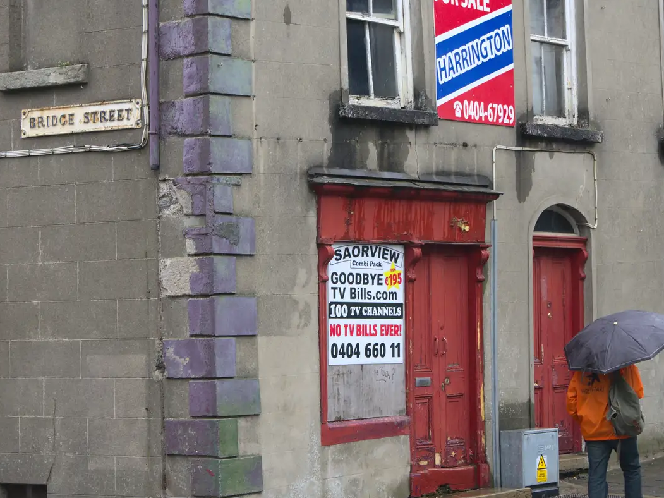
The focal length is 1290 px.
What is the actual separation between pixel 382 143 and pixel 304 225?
128cm

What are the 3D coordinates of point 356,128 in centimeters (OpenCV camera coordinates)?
(22, -109, 1175)

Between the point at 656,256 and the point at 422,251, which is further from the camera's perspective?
the point at 656,256

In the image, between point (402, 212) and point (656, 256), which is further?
point (656, 256)

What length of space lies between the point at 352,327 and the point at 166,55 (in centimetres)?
293

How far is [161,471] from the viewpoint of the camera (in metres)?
10.6

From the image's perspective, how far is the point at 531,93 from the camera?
13615 mm

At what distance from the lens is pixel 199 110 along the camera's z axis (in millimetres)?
10590

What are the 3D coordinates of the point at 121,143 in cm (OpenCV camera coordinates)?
(-177, -89, 1095)

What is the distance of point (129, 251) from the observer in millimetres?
10883

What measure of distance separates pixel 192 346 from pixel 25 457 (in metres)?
1.98

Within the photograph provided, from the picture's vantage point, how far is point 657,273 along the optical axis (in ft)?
49.1

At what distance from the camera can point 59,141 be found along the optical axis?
11.3m

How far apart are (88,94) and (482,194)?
4.00 meters

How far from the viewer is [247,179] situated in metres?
10.8

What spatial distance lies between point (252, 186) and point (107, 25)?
1862mm

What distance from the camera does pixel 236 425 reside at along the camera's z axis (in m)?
10.5

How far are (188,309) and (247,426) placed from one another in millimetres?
1081

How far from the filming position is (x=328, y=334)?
11458 millimetres

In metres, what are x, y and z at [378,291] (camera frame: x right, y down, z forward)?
(0.43, 0.39, 11.91)
